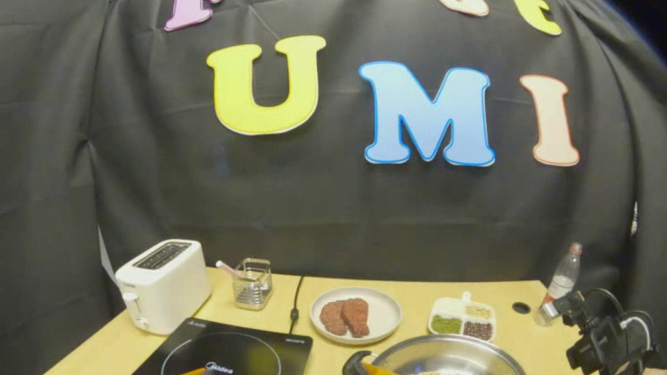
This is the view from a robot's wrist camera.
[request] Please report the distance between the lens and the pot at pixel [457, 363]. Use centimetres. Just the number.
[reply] 40.2
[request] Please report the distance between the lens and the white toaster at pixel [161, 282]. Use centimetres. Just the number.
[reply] 46.0
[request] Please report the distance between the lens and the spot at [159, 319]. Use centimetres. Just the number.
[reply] 44.4
